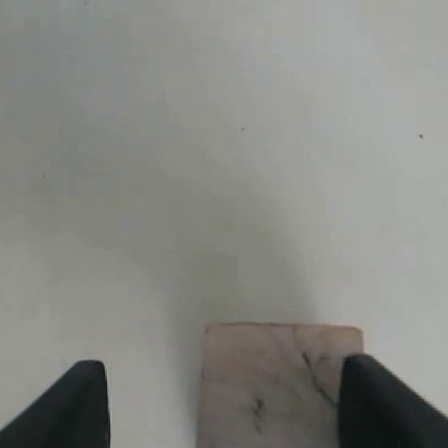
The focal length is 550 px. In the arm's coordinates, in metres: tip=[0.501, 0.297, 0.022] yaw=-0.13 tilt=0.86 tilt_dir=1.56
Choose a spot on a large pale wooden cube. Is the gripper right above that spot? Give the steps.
Large pale wooden cube: pixel (268, 439)
Spot straight below the gripper: (231, 416)
Offset right in the picture ≈ 0.009 m
Offset up in the picture ≈ -0.006 m
Picture right, in the arm's axes = (cos(yaw), sin(yaw)) = (cos(-0.13), sin(-0.13)) = (0.992, -0.130)
Picture up, in the arm's axes = (-sin(yaw), cos(yaw)) = (0.130, 0.992)
Move = offset right × picture right + offset up × picture up = 0.009 × (0.992, -0.130) + (-0.006) × (0.130, 0.992) = (0.008, -0.007) m
Target = tip + move = (0.501, 0.297) + (0.008, -0.007) = (0.509, 0.290) m
Distance to move = √(0.008² + (-0.007)²) = 0.011 m
Lined up (within 0.02 m)? 0.011 < 0.02, so yes
